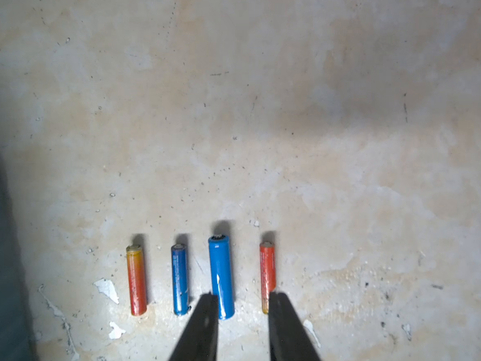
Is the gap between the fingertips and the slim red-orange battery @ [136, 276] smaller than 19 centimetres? yes
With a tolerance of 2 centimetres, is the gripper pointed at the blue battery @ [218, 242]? no
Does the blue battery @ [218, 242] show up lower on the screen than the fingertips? no
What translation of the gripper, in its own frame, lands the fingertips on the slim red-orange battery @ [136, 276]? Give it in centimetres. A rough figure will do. left by 6 centimetres, down by 6 centimetres, forward by 7 centimetres
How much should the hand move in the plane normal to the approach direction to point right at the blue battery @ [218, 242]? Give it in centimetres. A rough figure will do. left by 1 centimetre, down by 4 centimetres
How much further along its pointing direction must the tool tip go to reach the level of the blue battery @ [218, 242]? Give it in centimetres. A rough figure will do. 7 centimetres
